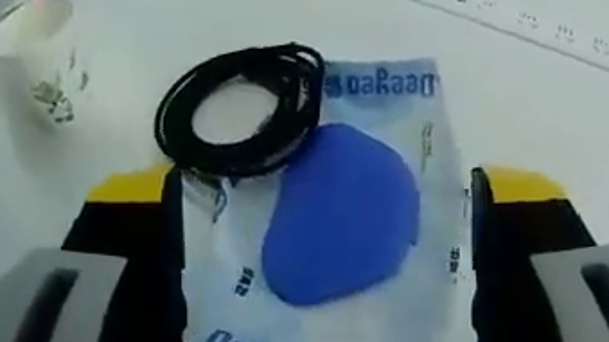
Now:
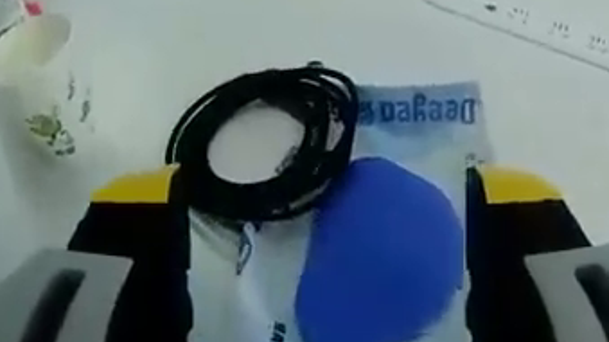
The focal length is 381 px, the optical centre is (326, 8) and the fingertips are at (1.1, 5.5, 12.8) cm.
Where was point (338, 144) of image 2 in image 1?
[303, 109]
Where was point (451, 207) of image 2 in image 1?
[409, 171]
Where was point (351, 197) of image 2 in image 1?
[317, 157]
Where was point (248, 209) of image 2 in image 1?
[226, 166]
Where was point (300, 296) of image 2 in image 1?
[267, 244]
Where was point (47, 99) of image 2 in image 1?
[50, 70]
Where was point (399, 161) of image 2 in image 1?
[362, 127]
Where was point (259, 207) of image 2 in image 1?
[235, 165]
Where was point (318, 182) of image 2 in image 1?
[288, 143]
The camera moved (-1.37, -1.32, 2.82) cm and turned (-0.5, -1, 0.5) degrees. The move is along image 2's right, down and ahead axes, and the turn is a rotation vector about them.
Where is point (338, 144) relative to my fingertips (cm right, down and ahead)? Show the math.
Match in image 1: (303, 109)
Lens distortion: too large to triangulate
Estimated depth ~ 19.5 cm
Right of the camera ~ 0.6 cm
Down from the camera ~ 7.3 cm
Offset = (right, down, depth) - fingertips = (0.6, 7.3, 19.5) - (1.1, 5.5, 12.8) = (-0.5, 1.8, 6.7) cm
Between the fingers? no
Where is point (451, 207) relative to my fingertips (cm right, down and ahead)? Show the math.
Match in image 1: (409, 171)
Lens distortion: too large to triangulate
Estimated depth ~ 16.4 cm
Right of the camera ~ 6.2 cm
Down from the camera ~ 9.9 cm
Offset = (right, down, depth) - fingertips = (6.2, 9.9, 16.4) - (1.1, 5.5, 12.8) = (5.1, 4.4, 3.6) cm
Between the fingers? no
